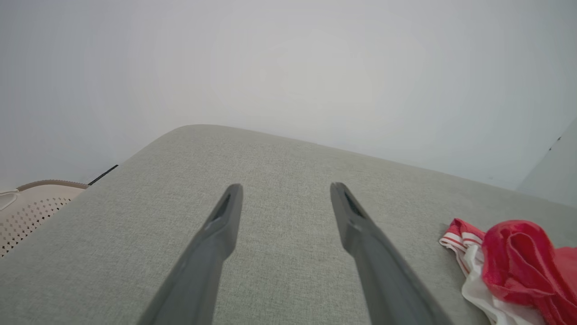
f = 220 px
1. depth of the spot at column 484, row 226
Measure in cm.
28.4
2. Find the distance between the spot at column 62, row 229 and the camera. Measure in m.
0.207
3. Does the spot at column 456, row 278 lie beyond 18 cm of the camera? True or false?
true
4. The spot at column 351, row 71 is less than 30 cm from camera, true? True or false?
false
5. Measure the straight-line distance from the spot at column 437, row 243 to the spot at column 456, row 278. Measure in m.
0.041
